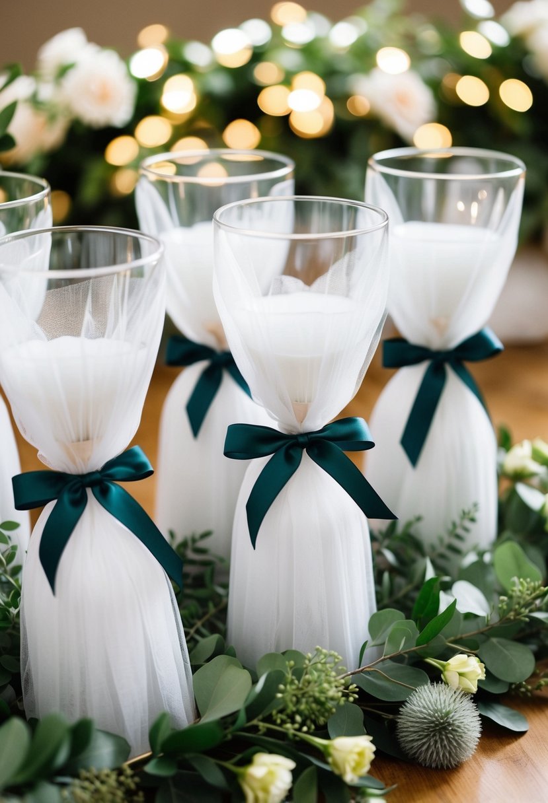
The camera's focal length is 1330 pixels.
### Estimate how far from the lens the dark green satin ribbon at 78,501 is. (Unit: inches) Return JSON.
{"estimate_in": 24.4}

### From the camera, how far is the ribbon bow at 291,457 in inches? Return JSON.
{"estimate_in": 25.9}

### how far away is the spot at pixel 73,549 from the camera in this shot
(Unit: inches) Return JSON.
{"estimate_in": 24.2}

### Tell me which of the glass rim at 298,234 and the white flower at 398,100 is more distant from the lens. Return JSON.
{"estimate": "white flower"}

### The clear glass goblet at 301,383 is how far from the camera in inches? Return JSON.
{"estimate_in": 25.1}

### What's the depth of the ribbon tail at 140,527 in this frame in inches? Return JSON.
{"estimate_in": 24.8}

